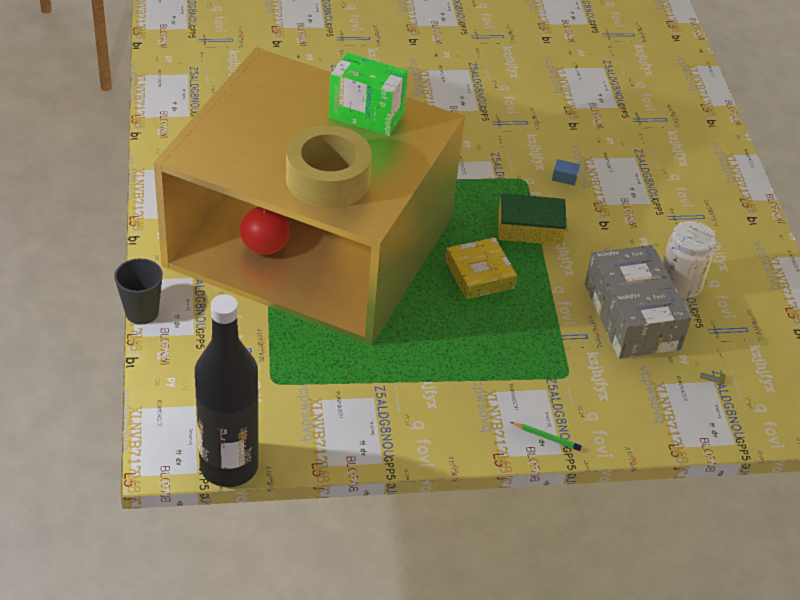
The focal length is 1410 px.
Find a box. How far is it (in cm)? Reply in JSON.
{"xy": [367, 93], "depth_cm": 194.8}
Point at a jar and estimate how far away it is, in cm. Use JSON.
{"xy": [689, 257], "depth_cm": 202.4}
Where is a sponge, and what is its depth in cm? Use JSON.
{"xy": [532, 219], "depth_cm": 212.4}
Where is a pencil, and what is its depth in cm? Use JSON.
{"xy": [548, 436], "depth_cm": 188.1}
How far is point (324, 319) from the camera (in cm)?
199.3
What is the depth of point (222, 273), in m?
2.042
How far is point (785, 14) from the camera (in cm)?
404.7
